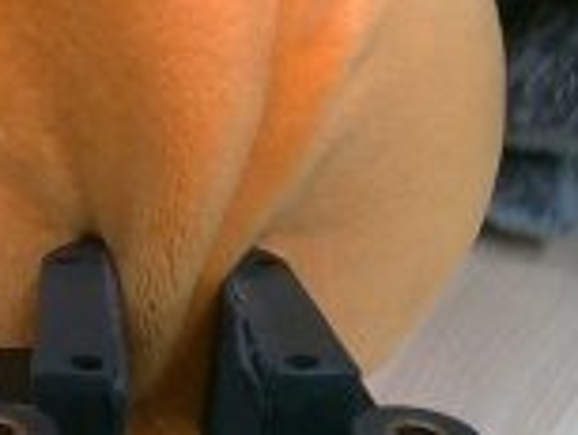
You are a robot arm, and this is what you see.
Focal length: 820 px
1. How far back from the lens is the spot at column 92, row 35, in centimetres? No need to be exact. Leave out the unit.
9
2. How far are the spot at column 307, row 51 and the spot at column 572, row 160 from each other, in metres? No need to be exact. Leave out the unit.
0.12
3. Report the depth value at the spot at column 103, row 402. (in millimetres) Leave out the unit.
72
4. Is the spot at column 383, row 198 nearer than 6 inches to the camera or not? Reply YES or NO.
YES
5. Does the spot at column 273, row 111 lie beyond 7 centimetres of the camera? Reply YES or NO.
YES
